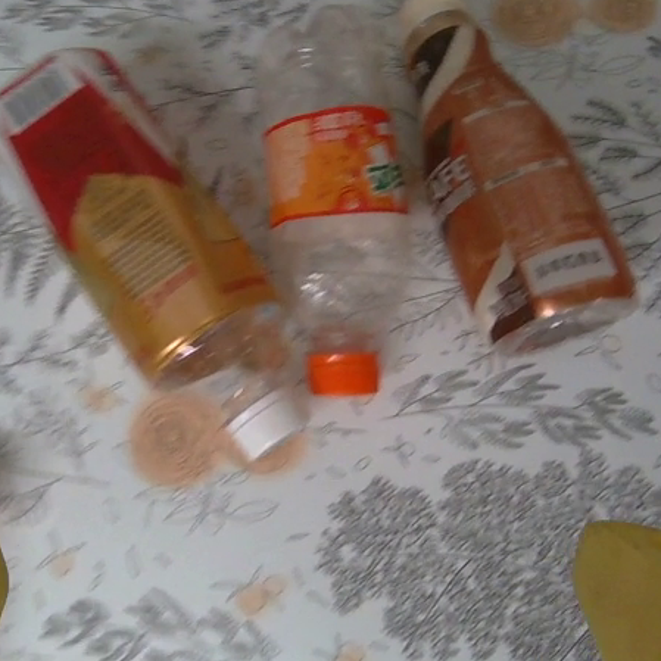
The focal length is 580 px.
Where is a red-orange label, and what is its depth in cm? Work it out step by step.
Position in the image: (331, 158)
Endpoints: (268, 171), (395, 157)
Size in pixels = sqrt((395 - 268)^2 + (171 - 157)^2) = 128 px
Real size ≈ 5.1 cm
Depth = focal length * real size / size in pixels = 580 * 5.1 / 128 = 23.1 cm
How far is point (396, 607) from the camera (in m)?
0.240
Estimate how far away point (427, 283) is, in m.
0.262
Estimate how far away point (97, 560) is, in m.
0.260
